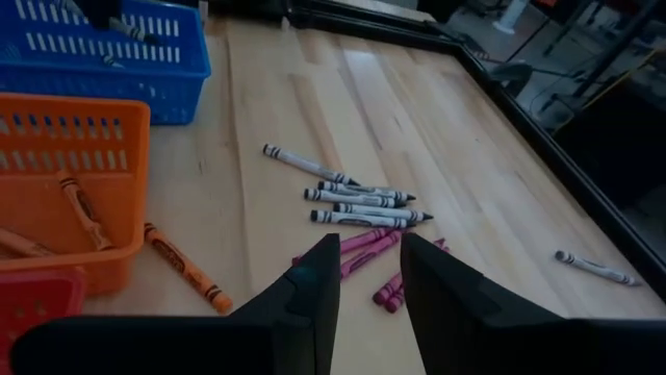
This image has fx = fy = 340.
Which horizontal direction does the orange basket at x=81, y=135 take toward the grey-white crayon at x=565, y=256 in this image, right or left? Format: JSON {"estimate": "right"}
What horizontal direction in the frame should the magenta crayon at x=380, y=246 be shifted so that it lines up with the gripper? Format: JSON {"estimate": "left"}
If the orange basket at x=81, y=135 were pushed to the grey-white crayon at x=565, y=256, would it move closer to the viewer or farther from the viewer? Format: JSON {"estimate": "farther"}
is the grey-white crayon at x=565, y=256 down or up from the orange basket at x=81, y=135 in the frame
Format: JSON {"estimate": "down"}
In image coordinates, must the orange basket at x=81, y=135 move up or down to reach the magenta crayon at x=380, y=246? Format: JSON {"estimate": "down"}
